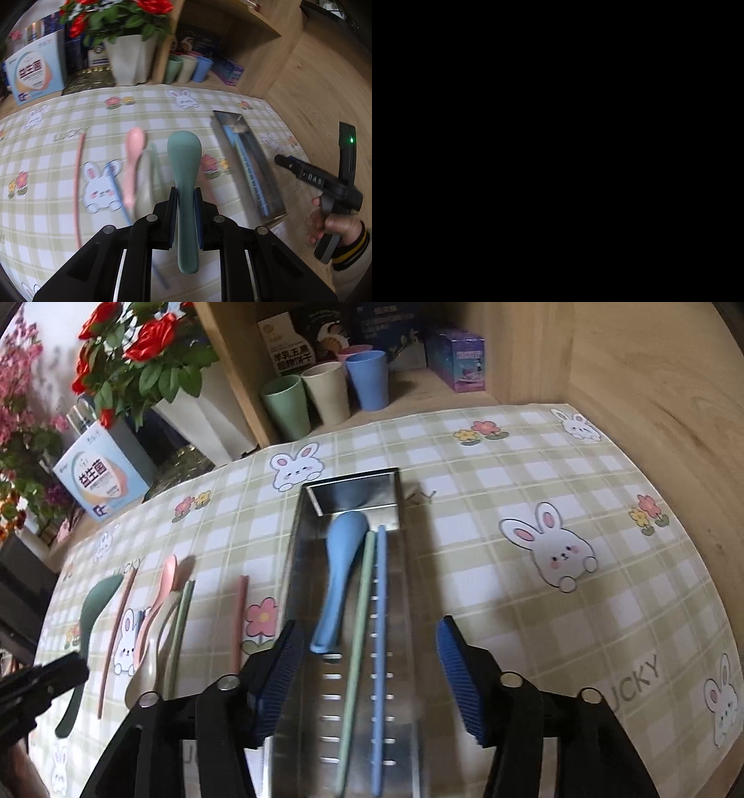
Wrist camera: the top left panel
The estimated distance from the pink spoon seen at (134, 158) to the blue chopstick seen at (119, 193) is 0.065 m.
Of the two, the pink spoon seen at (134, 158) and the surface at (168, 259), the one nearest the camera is the surface at (168, 259).
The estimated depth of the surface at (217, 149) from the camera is 0.318 m.
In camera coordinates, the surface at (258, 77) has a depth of 0.507 m.
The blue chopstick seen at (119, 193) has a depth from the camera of 0.205 m.
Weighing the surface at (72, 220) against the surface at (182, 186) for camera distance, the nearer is the surface at (182, 186).
